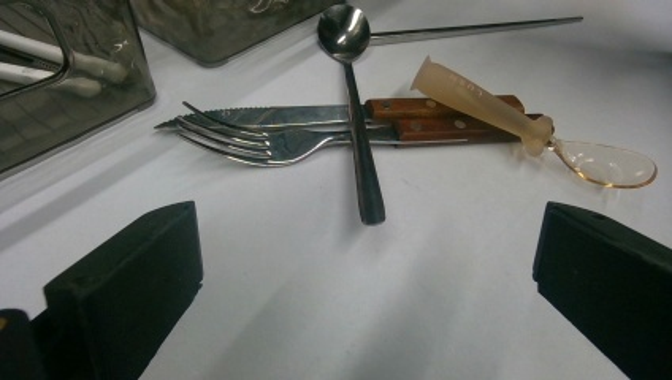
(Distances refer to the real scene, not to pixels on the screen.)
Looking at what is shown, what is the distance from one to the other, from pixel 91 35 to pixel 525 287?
207 mm

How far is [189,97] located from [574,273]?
0.614 ft

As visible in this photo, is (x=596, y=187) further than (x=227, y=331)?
Yes

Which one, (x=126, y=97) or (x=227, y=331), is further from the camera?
(x=126, y=97)

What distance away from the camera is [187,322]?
0.118 meters

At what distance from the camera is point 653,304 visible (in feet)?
0.201

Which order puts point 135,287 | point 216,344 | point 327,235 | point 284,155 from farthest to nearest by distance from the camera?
point 284,155
point 327,235
point 216,344
point 135,287

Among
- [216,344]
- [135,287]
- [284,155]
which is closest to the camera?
[135,287]

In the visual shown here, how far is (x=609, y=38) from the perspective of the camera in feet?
1.011

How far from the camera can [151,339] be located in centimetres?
6.5

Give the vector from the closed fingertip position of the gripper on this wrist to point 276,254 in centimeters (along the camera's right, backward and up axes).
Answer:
(-3.3, -2.4, -1.8)

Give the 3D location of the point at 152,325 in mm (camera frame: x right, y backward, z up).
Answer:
(-35, -66, -26)

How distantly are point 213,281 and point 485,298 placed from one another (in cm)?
10.7

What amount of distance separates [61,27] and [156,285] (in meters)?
0.122

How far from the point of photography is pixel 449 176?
0.176 m

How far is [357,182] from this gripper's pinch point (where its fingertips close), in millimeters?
40

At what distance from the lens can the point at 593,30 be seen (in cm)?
31.5

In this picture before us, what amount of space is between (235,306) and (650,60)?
379 millimetres

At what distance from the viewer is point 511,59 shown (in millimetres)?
262

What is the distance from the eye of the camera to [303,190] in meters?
0.159

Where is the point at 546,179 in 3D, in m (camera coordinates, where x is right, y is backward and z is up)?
(0.113, -0.184, 0.006)

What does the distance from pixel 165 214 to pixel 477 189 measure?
0.147 metres

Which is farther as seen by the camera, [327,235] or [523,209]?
[523,209]

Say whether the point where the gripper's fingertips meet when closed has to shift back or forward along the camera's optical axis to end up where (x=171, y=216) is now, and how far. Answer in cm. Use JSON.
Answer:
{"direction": "back", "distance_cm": 4.0}

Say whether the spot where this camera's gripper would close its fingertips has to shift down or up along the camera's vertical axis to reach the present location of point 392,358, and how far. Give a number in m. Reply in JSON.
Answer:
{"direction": "down", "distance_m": 0.051}

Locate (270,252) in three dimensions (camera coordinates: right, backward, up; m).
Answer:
(-0.026, -0.138, -0.025)

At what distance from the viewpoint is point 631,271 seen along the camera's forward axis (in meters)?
0.061
